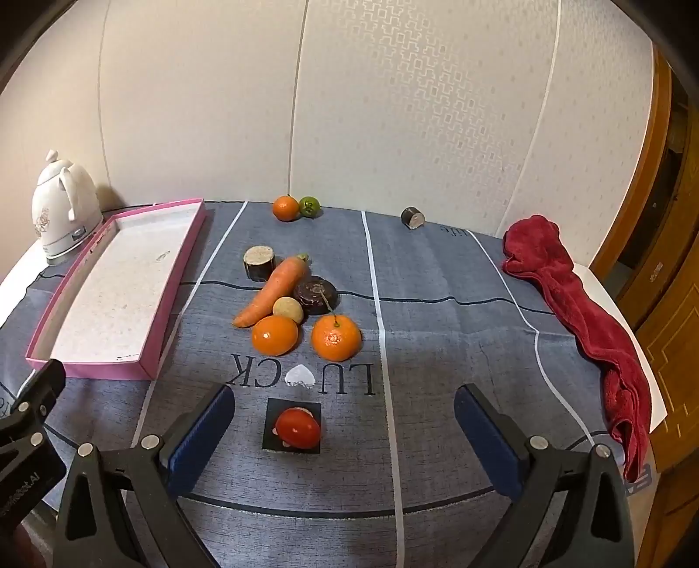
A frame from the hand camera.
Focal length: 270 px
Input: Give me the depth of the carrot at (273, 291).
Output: 0.246 m
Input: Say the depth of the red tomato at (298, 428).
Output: 0.160 m
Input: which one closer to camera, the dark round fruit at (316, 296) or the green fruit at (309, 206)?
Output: the dark round fruit
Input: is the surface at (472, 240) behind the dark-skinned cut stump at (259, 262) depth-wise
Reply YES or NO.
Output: YES
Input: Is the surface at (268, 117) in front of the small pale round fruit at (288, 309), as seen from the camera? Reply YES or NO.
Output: NO
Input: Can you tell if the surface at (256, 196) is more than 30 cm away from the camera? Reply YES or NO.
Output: YES
